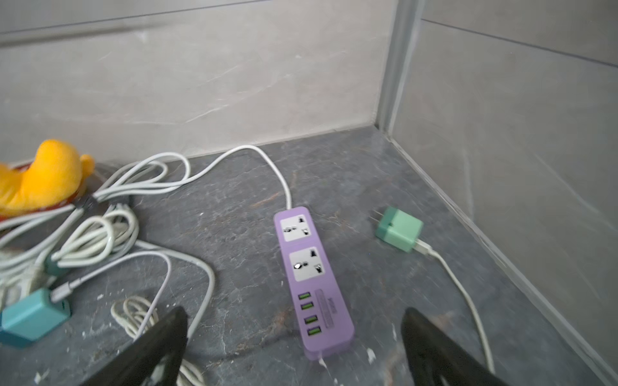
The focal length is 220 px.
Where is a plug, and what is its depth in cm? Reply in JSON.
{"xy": [400, 227], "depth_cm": 27.7}
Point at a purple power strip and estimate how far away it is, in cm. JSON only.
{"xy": [323, 315], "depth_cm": 21.0}
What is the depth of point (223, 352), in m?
0.220
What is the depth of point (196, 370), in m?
0.207
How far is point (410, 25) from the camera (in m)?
0.397
